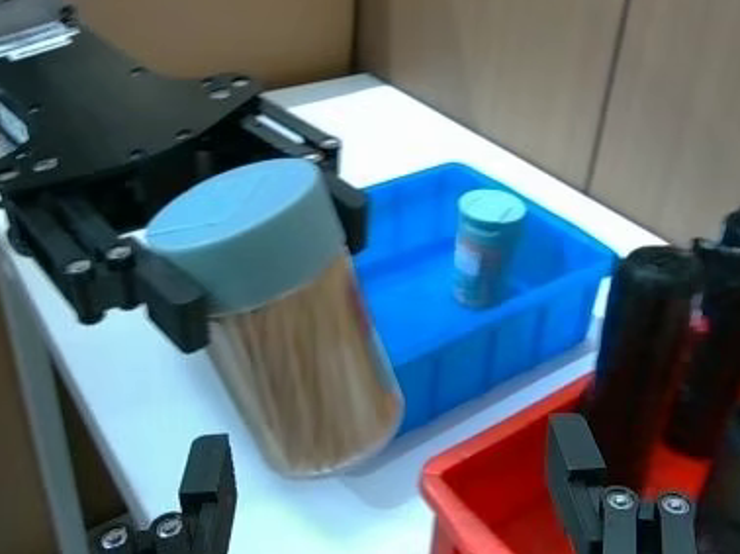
[request] Measure the straight-line distance from the held tub at (284, 327) to pixel (14, 186). [m]
[reply] I'd say 0.08 m.
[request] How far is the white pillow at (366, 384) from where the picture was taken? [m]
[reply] I can't see the white pillow here.
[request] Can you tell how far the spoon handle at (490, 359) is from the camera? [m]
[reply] I can't tell, because I don't see any spoon handle.
